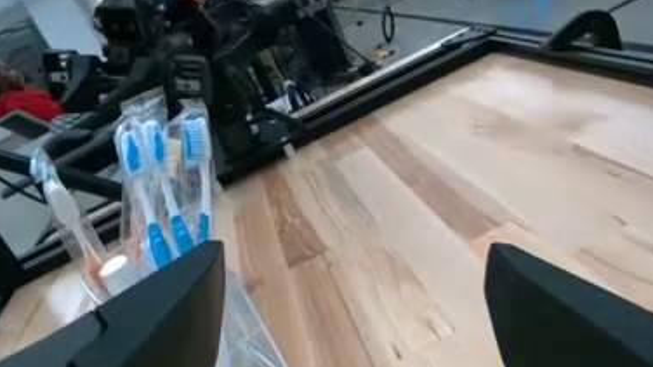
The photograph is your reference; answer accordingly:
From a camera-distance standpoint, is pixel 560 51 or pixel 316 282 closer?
pixel 316 282

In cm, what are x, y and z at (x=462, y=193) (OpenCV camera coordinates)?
(11.4, 0.8, 47.8)

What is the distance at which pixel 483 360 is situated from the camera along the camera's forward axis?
0.313 m

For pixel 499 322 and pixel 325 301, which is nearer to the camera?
pixel 499 322

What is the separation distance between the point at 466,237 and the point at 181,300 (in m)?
0.365

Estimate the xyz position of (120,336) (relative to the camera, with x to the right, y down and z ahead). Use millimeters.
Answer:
(-25, 18, 67)

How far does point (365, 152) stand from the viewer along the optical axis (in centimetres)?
64.9

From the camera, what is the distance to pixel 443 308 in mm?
364

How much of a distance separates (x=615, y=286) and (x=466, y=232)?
0.403 ft

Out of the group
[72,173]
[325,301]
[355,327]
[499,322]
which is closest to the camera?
[499,322]

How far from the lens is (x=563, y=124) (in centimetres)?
51.1

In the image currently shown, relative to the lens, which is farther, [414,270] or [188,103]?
[188,103]

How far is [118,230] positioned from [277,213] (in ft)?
0.860

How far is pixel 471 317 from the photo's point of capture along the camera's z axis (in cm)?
34.6

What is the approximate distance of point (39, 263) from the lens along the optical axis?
739 mm

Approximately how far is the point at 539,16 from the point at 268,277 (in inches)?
148.96

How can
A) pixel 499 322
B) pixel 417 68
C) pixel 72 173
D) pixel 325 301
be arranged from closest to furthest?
pixel 499 322, pixel 325 301, pixel 72 173, pixel 417 68

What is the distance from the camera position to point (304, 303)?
1.415 ft

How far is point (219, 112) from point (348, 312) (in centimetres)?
40.4

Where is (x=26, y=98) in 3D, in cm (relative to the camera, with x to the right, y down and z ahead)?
(-169.6, -48.1, 306.5)

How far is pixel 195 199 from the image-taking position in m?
0.364

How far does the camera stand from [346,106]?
2.546 feet

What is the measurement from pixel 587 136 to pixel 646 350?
0.450 metres
